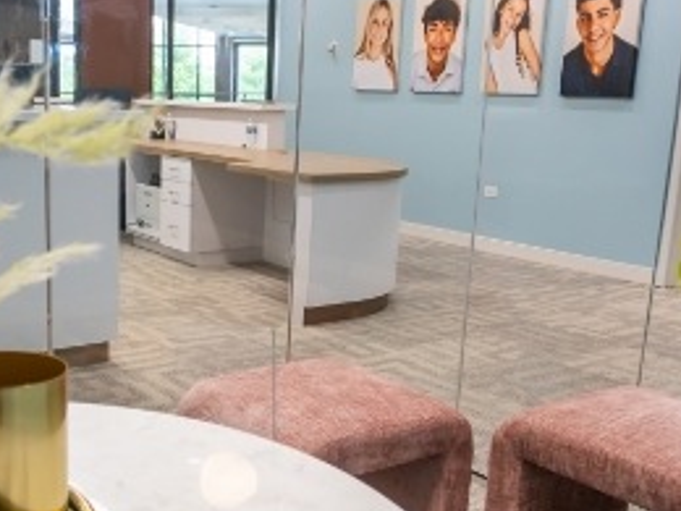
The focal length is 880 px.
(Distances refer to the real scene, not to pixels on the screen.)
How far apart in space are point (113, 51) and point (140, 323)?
203 inches

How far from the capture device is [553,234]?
5933 mm

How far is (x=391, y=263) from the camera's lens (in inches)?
197

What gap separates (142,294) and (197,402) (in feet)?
10.4

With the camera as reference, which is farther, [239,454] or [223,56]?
[223,56]

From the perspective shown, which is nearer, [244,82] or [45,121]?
[45,121]

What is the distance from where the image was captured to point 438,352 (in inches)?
171

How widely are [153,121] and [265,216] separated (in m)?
5.36

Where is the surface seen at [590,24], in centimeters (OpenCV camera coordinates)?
(141, -134, 563)

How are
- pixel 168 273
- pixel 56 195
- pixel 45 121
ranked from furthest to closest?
pixel 168 273
pixel 56 195
pixel 45 121

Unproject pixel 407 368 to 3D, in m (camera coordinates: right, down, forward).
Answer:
(0.28, 0.52, 4.08)

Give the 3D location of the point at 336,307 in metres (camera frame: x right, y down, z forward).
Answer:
(-0.05, 0.29, 4.76)

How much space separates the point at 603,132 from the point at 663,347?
65.8 inches

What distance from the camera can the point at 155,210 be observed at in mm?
6453

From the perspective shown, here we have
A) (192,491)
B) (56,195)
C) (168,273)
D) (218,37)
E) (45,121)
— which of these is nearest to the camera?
(45,121)

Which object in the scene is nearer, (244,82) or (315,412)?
(315,412)

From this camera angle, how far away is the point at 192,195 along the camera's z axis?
5908 millimetres

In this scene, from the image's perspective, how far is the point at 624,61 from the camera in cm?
566

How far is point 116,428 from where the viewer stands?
1.26m

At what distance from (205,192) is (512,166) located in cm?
198

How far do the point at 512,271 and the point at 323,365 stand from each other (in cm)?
376

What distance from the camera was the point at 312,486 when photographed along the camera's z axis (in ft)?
3.62

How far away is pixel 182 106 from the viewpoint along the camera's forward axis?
7.02 meters
